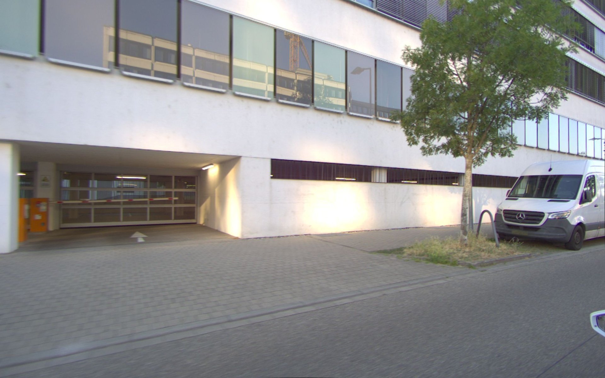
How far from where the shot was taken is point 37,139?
22.5 ft

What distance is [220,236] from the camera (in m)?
8.83

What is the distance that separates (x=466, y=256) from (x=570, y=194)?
468 cm

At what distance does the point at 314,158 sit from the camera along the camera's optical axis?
405 inches

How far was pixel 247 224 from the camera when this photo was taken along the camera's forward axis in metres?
9.09

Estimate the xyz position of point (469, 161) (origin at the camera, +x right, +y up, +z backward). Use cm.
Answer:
(399, 70, -753)

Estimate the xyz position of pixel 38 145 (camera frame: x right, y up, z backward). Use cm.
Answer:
(-661, 110, -770)

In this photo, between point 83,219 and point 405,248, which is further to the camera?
point 83,219

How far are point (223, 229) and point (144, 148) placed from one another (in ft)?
11.6

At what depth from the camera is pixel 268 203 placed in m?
9.47

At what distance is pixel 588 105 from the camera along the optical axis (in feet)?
72.2

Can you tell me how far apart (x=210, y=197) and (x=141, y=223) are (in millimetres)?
3179

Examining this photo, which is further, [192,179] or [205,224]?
[192,179]

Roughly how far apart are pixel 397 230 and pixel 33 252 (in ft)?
32.3

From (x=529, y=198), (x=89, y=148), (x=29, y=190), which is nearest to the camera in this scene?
(x=89, y=148)

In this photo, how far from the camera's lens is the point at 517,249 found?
23.9 feet

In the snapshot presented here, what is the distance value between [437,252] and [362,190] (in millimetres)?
4993

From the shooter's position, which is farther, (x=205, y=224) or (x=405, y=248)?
(x=205, y=224)

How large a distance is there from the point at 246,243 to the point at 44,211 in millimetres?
7101

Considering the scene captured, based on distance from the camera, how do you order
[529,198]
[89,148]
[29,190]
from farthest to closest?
[29,190] > [529,198] > [89,148]

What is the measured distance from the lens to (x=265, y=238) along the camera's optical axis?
351 inches

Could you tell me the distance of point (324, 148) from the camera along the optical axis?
34.5 feet

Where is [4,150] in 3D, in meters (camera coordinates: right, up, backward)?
(-6.36, 0.83, -6.58)
